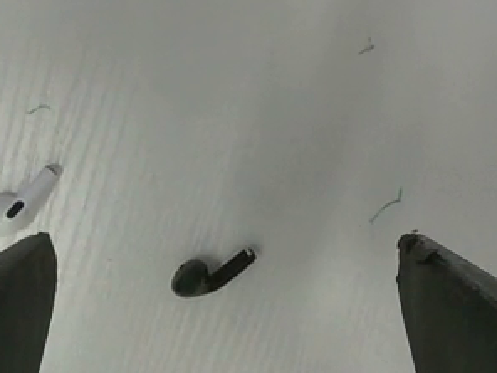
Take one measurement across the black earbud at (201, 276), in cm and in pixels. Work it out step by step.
Real span ≈ 2.7 cm
Edge pixels: (172, 282), (245, 268)
Span in the image = √((245 - 172)² + (282 - 268)²) = 74 px
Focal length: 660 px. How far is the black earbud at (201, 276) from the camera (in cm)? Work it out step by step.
Distance = focal length · real span / span in the image = 660 · 2.7 / 74 = 24.1 cm
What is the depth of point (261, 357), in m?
0.252
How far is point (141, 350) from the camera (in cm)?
25.4
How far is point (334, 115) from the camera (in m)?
0.242
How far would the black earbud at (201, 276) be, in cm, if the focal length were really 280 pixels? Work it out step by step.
Distance = focal length · real span / span in the image = 280 · 2.7 / 74 = 10.2 cm
